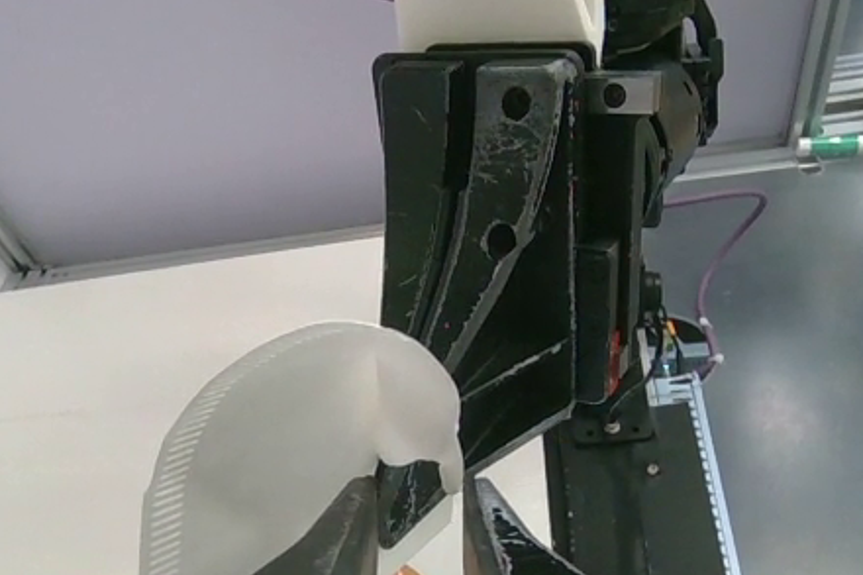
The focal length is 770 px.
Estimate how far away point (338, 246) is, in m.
0.93
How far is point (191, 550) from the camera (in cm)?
12.9
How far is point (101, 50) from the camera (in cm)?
83.7
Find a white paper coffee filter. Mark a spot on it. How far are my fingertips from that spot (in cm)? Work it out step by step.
Where the fingertips would meet: pixel (416, 493), depth ≈ 14.9 cm
White paper coffee filter: pixel (330, 401), depth ≈ 14.2 cm
Forward = object depth − fingertip depth = 14.2 − 14.9 = -0.7 cm
Right of the fingertips ≈ -1.6 cm
Down from the fingertips ≈ -1.8 cm
Distance = √(forward² + right² + down²) = √((-0.7)² + (-1.6)² + (-1.8)²) = 2.5 cm
